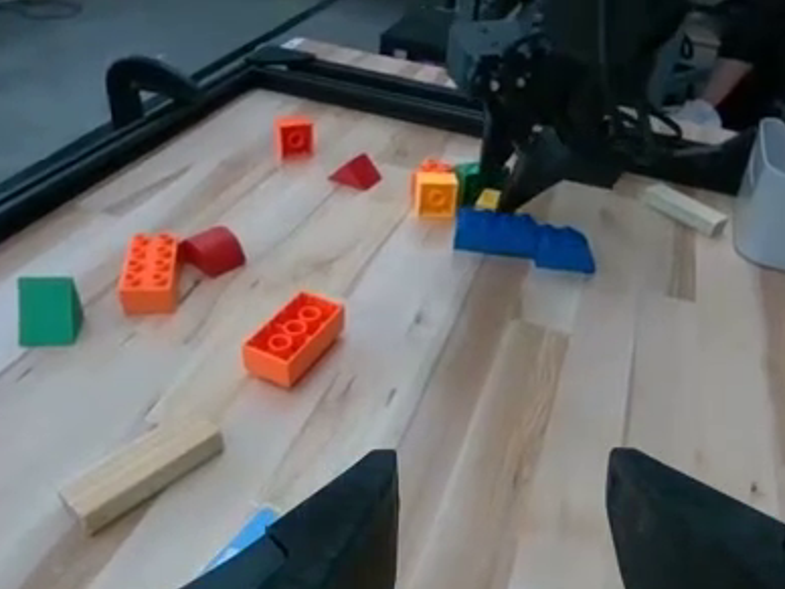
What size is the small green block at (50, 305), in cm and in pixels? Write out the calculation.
Physical size ≈ 4.0 cm
Endpoints: (50, 278), (50, 345)
Size in pixels = 345 - 278 = 67 px
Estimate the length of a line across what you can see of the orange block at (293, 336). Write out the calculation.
Physical size ≈ 4.0 cm
Endpoints: (273, 315), (317, 360)
Size in pixels = sqrt((317 - 273)^2 + (360 - 315)^2) = 63 px
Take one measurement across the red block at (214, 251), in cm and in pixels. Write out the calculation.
Physical size ≈ 3.5 cm
Endpoints: (190, 262), (237, 242)
Size in pixels = sqrt((237 - 190)^2 + (262 - 242)^2) = 51 px
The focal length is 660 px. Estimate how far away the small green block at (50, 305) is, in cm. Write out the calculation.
Distance = focal length * physical size / size in pixels = 660 * 4.0 / 67 = 39.4 cm
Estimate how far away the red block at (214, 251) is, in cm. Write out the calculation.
Distance = focal length * physical size / size in pixels = 660 * 3.5 / 51 = 45.3 cm
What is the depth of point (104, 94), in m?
2.86
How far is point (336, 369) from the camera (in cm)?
40.4
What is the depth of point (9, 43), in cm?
319.8
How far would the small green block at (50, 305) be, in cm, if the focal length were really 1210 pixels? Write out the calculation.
Distance = focal length * physical size / size in pixels = 1210 * 4.0 / 67 = 72.2 cm
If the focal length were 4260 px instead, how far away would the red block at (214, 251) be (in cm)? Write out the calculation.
Distance = focal length * physical size / size in pixels = 4260 * 3.5 / 51 = 292.4 cm
